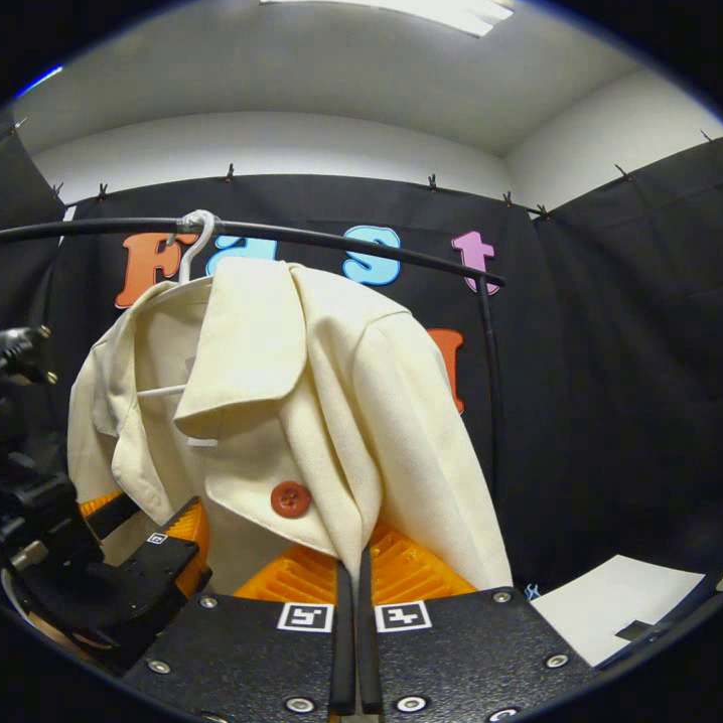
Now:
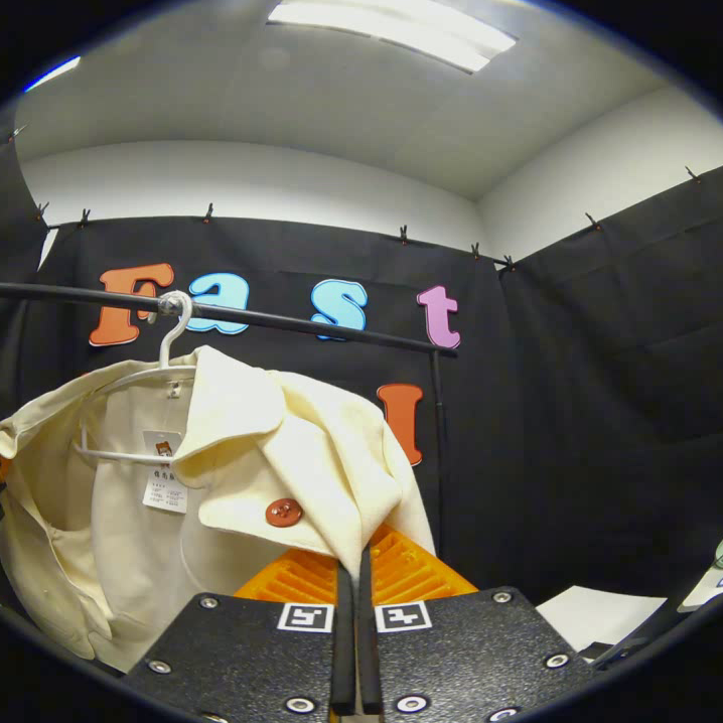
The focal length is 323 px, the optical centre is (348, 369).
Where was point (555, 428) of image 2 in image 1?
[599, 380]
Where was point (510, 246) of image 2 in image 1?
[541, 197]
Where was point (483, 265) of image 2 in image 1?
[517, 213]
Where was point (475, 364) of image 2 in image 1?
[516, 310]
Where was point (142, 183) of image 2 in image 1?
[158, 156]
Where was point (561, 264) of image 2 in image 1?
[596, 213]
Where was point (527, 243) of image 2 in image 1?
[559, 194]
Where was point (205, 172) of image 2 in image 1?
[223, 140]
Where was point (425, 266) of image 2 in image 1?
[458, 212]
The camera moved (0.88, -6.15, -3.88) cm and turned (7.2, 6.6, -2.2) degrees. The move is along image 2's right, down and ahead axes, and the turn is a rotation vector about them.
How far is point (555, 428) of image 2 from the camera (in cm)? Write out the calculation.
Same point in image 1: (599, 380)
Lens distortion: too large to triangulate
Depth by eye: about 108.1 cm
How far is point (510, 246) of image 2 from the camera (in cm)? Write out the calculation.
Same point in image 1: (541, 197)
Lens distortion: too large to triangulate
Depth by eye: about 231.7 cm
